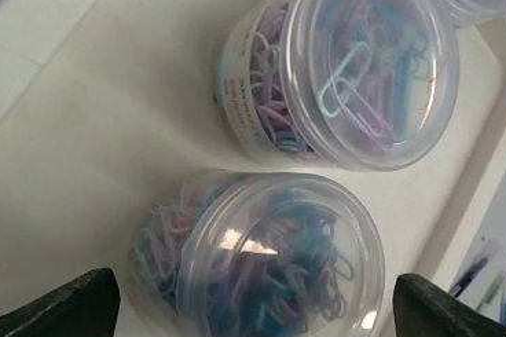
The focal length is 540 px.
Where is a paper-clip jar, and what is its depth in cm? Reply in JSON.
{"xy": [340, 72], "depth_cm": 14.0}
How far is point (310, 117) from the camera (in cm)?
13.9
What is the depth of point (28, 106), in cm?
14.7
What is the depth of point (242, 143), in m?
0.179
